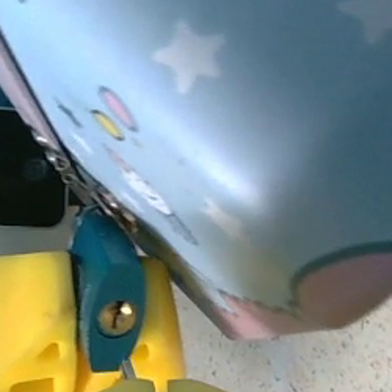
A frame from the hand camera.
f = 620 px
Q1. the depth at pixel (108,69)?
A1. Its depth is about 6.8 centimetres.

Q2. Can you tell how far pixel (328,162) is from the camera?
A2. Looks like 5.9 centimetres.

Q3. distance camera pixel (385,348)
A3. I'd estimate 28.4 centimetres.

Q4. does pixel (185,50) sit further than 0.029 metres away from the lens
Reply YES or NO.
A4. YES

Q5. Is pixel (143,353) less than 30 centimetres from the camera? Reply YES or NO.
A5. YES

